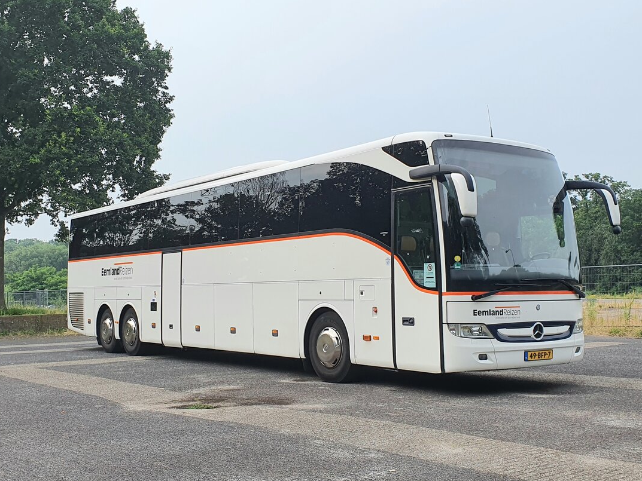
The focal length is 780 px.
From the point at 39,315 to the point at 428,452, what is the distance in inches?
953

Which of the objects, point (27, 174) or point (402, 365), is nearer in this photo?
point (402, 365)

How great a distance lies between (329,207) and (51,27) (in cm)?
2014

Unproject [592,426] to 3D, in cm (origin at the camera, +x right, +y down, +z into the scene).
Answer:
(263, 181, 753)

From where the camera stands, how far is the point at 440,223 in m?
9.81

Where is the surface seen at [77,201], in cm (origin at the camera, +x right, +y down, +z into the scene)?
(-835, -135, 2686)

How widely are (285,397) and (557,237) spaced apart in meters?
4.23

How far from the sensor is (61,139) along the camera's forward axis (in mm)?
26718

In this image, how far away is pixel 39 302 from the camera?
122 feet

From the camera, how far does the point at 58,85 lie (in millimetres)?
27618

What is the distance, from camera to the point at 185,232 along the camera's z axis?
15845 mm

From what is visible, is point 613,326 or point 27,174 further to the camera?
point 27,174

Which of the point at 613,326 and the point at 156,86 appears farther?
the point at 156,86

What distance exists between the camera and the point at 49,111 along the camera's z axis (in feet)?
88.3

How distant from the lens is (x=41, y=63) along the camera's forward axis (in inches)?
1080

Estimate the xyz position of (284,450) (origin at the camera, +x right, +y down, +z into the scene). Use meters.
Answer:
(-0.31, 1.79, 6.63)

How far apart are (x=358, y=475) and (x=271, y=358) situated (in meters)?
10.9

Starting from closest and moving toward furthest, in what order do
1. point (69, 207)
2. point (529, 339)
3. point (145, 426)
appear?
point (145, 426) → point (529, 339) → point (69, 207)

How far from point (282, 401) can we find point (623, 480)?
201 inches

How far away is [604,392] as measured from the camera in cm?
1013

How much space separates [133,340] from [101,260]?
245cm

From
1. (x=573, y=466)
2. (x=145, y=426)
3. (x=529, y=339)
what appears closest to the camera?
(x=573, y=466)

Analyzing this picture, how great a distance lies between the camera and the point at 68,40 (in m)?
28.2
